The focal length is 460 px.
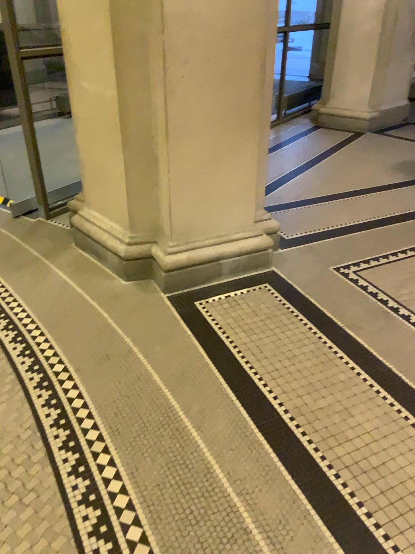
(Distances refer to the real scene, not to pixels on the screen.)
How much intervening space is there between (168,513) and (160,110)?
179cm

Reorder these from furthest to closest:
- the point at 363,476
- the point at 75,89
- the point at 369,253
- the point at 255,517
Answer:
the point at 369,253 → the point at 75,89 → the point at 363,476 → the point at 255,517

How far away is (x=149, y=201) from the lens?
8.63 ft

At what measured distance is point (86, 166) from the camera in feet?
9.30

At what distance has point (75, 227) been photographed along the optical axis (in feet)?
10.2

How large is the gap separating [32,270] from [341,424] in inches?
79.4

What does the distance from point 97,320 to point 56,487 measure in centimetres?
95

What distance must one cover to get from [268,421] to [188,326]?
0.70 metres

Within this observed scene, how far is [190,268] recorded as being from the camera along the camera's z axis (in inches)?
104

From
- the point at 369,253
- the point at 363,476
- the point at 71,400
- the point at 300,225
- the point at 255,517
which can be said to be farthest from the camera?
the point at 300,225

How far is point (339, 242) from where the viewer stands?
3199mm

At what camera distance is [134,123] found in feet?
7.82

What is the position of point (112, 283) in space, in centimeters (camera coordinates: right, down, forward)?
(-56, 7, 270)

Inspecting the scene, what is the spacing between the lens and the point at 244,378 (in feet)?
6.61

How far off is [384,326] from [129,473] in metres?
1.46

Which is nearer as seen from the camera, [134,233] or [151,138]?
[151,138]

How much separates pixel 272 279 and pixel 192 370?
92 cm

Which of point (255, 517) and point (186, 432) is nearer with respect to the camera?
point (255, 517)

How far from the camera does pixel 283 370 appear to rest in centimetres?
207

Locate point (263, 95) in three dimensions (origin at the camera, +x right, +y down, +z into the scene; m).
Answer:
(0.30, -0.93, 2.41)

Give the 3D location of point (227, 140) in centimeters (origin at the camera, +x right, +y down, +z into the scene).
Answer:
(11, -69, 244)

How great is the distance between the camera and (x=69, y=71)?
2.63 meters
